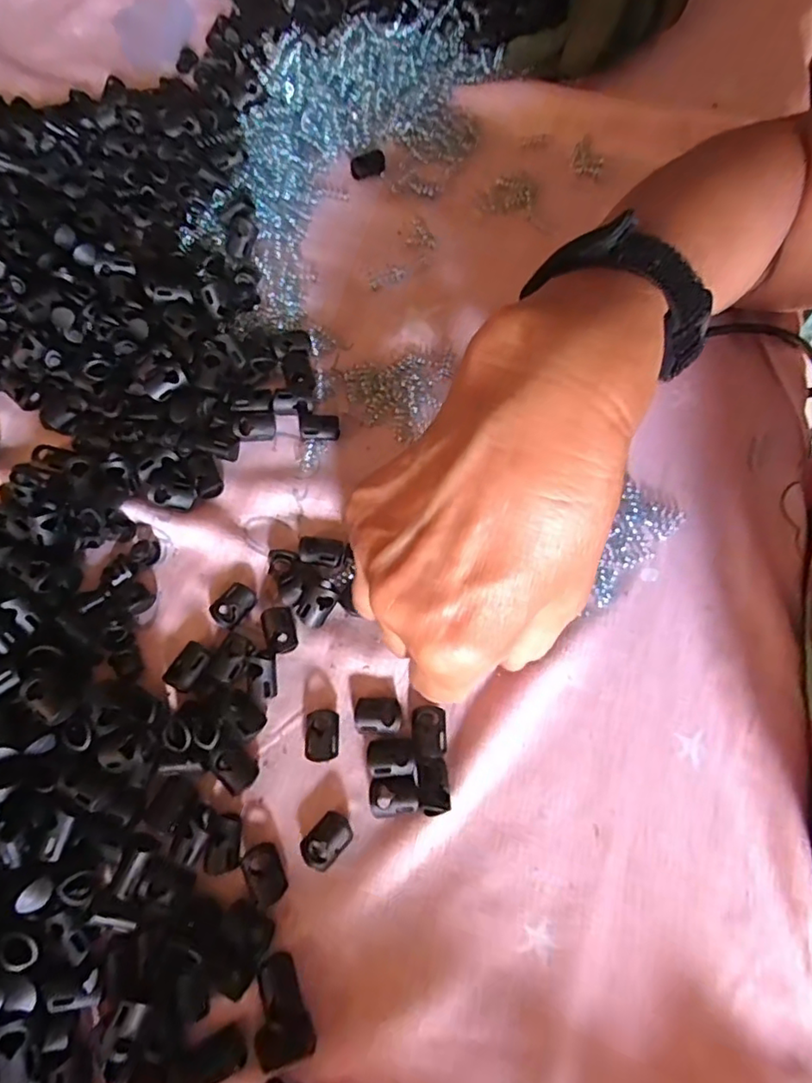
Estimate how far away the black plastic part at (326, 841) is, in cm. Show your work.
Endpoints: (347, 817), (305, 864)
Actual span: about 2.5 cm
Apparent span = sqrt((347 - 305)^2 + (864 - 817)^2) = 63 px
Focal length: about 580 px
Distance from the camera = focal length * actual span / apparent span = 580 * 2.5 / 63 = 23.0 cm
